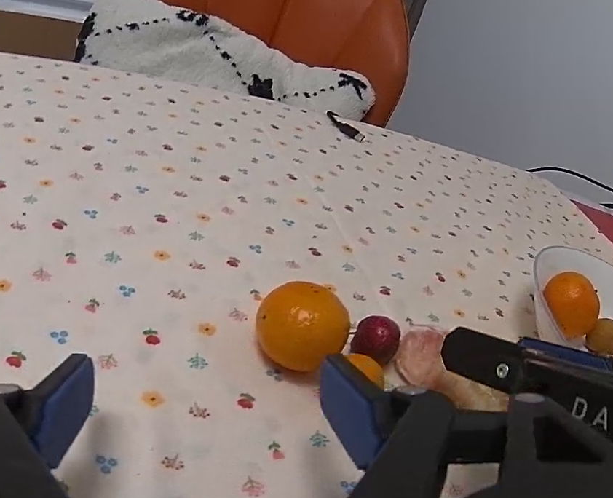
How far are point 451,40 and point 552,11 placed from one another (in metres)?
0.42

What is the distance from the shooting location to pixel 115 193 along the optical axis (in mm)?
284

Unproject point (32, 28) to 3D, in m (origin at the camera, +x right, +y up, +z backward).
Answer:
(-0.759, 0.633, -1.304)

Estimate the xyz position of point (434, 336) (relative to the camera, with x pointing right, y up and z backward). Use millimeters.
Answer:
(63, -41, -255)

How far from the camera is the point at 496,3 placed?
4.628ft

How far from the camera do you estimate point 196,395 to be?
0.20m

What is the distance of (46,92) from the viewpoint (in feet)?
1.16

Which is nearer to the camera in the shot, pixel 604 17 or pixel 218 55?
pixel 218 55

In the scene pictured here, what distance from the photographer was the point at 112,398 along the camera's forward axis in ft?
0.59

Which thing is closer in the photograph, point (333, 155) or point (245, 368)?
point (245, 368)

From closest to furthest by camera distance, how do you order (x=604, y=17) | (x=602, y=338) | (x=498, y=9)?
(x=602, y=338)
(x=604, y=17)
(x=498, y=9)

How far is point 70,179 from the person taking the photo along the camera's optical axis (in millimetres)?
277

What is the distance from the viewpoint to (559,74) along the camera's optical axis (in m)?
1.21

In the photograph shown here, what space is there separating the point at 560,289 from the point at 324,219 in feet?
0.53

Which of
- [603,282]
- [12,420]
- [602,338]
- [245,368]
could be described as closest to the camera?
[12,420]

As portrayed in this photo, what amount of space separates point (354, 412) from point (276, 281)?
0.511 ft

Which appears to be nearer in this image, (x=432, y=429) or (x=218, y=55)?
(x=432, y=429)

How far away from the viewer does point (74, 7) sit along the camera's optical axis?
4.532ft

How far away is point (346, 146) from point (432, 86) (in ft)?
4.39

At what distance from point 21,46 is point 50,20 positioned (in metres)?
0.12

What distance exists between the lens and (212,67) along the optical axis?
77.9cm

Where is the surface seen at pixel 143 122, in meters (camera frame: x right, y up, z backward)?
(-0.115, 0.091, -0.367)

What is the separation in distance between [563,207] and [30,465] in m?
0.64
